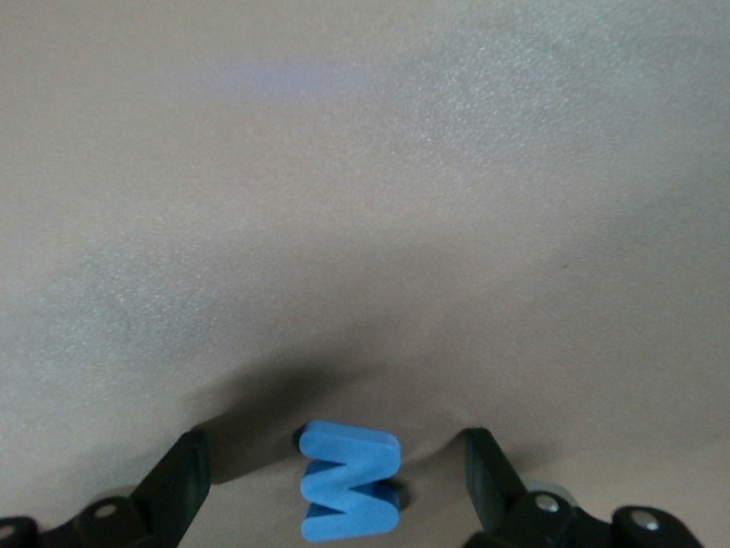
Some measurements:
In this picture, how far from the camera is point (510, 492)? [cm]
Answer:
11 centimetres
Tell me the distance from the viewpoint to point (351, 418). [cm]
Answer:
14 centimetres
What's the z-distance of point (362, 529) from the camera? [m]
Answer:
0.14 metres
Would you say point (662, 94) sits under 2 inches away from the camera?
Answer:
No
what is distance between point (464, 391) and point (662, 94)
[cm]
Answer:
10 centimetres
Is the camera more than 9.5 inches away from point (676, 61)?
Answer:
No
